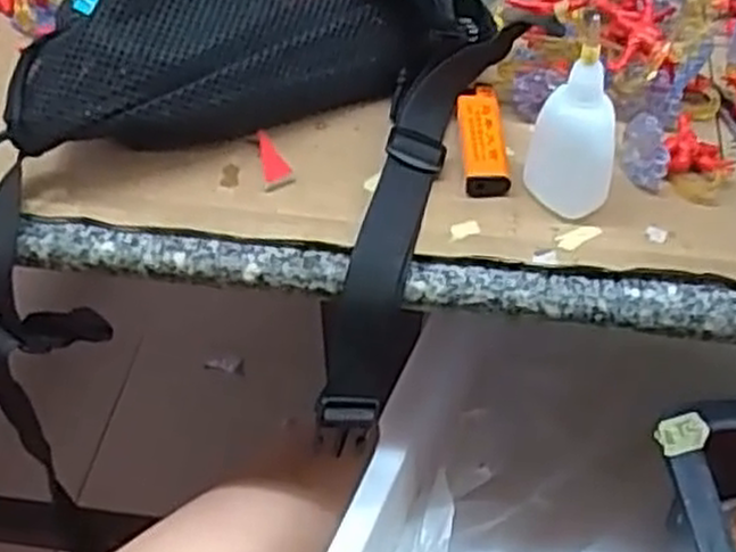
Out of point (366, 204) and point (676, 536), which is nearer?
point (366, 204)

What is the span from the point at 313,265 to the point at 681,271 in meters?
0.179

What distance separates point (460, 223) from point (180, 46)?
0.167 metres

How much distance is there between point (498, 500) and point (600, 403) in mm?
114

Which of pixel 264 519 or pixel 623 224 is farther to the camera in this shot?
pixel 264 519

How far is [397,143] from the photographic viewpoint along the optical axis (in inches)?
18.36

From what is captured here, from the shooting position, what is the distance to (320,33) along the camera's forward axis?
477 mm

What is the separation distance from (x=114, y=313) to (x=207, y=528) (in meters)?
0.814

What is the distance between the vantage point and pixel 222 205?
18.41 inches

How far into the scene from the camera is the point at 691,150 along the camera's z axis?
1.514ft

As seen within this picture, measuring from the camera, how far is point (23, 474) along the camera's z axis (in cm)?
111.8

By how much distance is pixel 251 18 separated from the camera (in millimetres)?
465

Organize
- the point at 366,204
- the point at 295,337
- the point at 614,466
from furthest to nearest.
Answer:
the point at 295,337 → the point at 614,466 → the point at 366,204

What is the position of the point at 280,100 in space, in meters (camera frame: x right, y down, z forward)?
(-0.047, -0.096, 0.496)

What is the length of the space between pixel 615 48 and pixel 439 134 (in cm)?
12.4

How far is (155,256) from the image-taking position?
0.459m

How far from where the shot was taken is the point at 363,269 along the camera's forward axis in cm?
44.3

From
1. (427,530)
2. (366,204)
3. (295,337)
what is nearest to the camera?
(366,204)

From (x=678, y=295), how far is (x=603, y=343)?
25.2 centimetres

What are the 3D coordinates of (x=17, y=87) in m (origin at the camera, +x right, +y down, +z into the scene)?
(-0.172, -0.093, 0.450)

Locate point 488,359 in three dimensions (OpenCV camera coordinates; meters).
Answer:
(0.086, 0.058, 0.637)

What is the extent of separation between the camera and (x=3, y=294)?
49.1 centimetres

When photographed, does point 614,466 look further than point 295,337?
No
